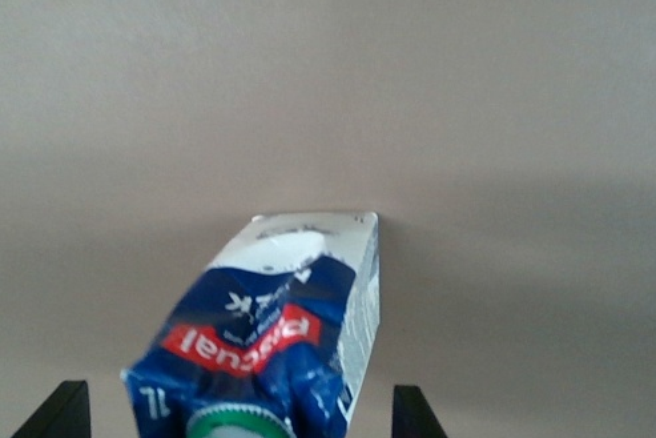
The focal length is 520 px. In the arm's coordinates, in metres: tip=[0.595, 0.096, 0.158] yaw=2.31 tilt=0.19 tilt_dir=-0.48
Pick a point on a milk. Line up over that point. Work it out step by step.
Milk: pixel (270, 341)
Where the gripper would land: (246, 397)
Gap right in the picture ≈ 0.009 m
Gap up in the picture ≈ 0.023 m
Picture right, in the arm's axes = (cos(yaw), sin(yaw)) = (cos(2.31), sin(2.31)) = (-0.674, 0.739)
Picture up, in the arm's axes = (-sin(yaw), cos(yaw)) = (-0.739, -0.674)
Move = gap right × picture right + gap up × picture up = 0.009 × (-0.674, 0.739) + 0.023 × (-0.739, -0.674) = (-0.023, -0.009) m
New position = tip + move = (0.595, 0.096) + (-0.023, -0.009) = (0.572, 0.087) m
Length of the move = √((-0.023)² + (-0.009)²) = 0.025 m
Lined up before moving (within 0.02 m)? 0.025 ≥ 0.02, so no
